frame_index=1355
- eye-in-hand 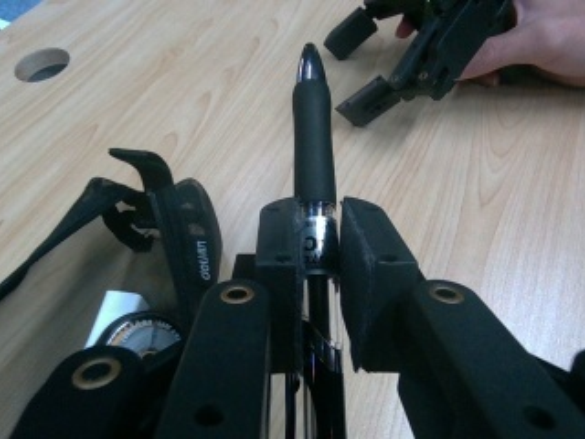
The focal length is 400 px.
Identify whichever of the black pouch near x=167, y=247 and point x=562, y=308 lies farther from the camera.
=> point x=562, y=308
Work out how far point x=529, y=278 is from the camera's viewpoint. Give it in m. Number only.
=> 0.229
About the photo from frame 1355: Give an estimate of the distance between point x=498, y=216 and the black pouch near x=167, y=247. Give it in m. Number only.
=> 0.202
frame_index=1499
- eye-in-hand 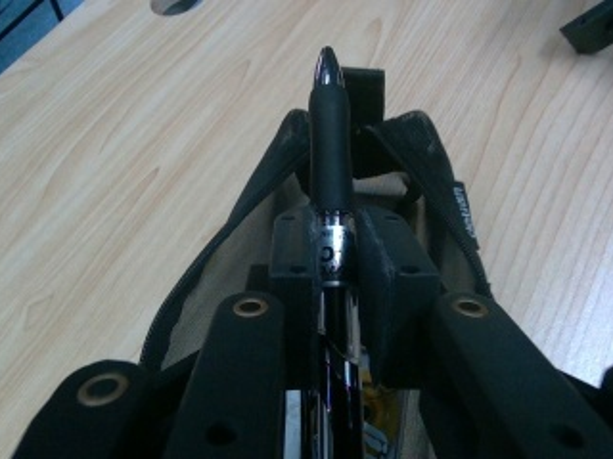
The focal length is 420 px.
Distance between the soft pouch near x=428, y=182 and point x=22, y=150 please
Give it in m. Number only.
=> 0.281
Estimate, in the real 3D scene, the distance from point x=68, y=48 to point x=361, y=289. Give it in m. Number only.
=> 0.344
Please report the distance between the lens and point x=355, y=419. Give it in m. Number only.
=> 0.087
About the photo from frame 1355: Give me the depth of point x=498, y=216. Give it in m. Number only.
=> 0.252
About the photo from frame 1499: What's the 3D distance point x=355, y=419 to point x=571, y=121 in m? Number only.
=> 0.209
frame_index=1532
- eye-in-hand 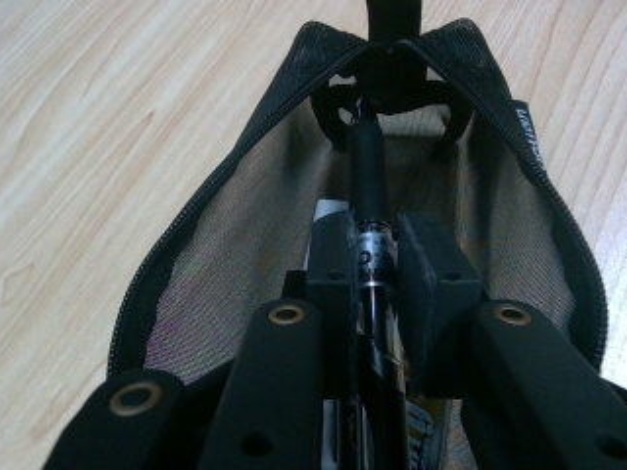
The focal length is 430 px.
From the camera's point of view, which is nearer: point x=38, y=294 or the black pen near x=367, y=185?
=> black pen near x=367, y=185
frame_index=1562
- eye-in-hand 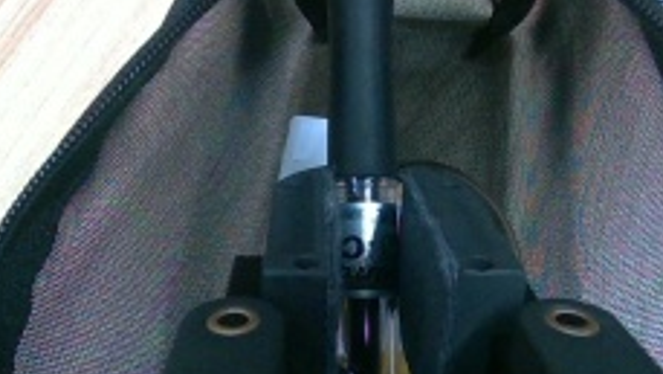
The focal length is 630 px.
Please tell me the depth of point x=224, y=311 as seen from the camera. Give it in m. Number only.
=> 0.075
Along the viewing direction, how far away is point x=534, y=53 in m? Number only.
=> 0.168
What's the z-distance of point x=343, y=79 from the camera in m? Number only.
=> 0.108
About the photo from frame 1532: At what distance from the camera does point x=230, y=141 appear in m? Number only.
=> 0.205
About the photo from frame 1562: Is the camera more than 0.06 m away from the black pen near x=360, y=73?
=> Yes.
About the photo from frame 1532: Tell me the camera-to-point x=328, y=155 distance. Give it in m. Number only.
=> 0.190
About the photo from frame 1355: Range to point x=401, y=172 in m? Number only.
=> 0.273
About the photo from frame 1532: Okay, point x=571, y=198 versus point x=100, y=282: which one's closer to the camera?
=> point x=571, y=198
